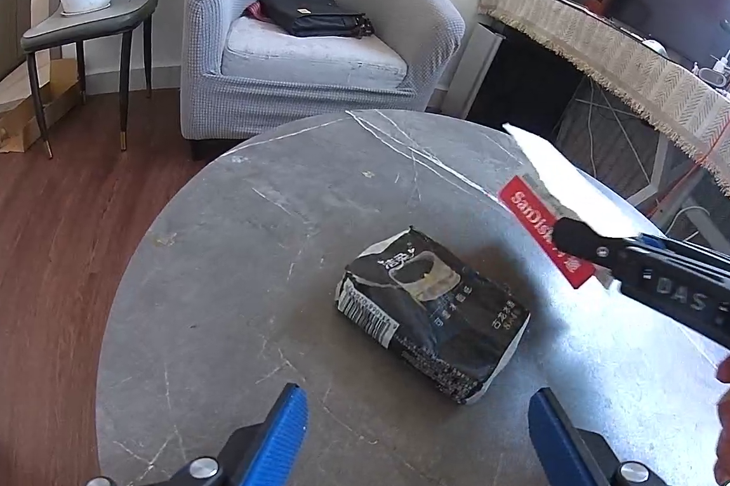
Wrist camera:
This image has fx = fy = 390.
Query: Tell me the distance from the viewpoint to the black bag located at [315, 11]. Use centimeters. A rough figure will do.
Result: Somewhere near 89 centimeters.
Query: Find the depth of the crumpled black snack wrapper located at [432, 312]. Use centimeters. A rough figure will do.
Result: Maybe 16 centimeters.
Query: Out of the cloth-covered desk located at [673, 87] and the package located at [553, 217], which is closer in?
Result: The package.
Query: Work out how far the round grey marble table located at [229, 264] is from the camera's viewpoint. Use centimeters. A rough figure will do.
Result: I'd estimate 17 centimeters.
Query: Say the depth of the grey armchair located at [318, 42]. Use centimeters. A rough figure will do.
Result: The grey armchair located at [318, 42] sits about 85 centimeters away.
